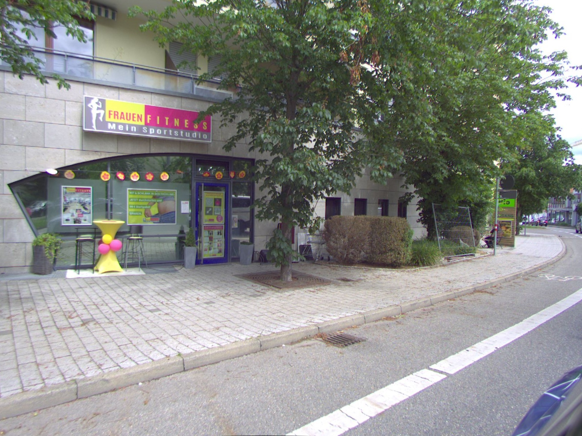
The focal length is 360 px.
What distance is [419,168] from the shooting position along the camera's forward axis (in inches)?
495

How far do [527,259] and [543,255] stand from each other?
2.16 m

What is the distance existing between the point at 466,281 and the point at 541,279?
2.51 m

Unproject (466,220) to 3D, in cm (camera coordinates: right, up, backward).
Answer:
(876, -10, -1722)

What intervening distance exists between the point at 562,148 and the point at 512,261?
23902mm

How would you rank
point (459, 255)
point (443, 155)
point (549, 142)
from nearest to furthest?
point (443, 155) → point (459, 255) → point (549, 142)

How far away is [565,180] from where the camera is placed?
29.0 m

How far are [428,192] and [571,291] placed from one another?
5114mm

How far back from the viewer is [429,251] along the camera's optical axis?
11.4 metres

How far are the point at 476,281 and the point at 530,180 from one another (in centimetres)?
2699

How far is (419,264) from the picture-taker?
11.4 meters

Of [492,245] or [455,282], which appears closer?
[455,282]

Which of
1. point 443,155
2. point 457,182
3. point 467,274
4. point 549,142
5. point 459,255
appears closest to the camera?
point 467,274

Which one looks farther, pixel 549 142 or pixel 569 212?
pixel 569 212

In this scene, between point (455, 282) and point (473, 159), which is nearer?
point (455, 282)

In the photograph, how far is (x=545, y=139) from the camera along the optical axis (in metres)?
29.0

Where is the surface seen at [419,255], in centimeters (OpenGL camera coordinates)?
(437, -111, -1142)

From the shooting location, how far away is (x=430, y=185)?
12.8 m

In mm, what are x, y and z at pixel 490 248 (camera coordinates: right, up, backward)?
(9995, -1378, -17474)

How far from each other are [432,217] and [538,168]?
894 inches

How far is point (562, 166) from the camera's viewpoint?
1113 inches

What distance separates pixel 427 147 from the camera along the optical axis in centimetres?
1103

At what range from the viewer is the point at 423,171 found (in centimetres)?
1305
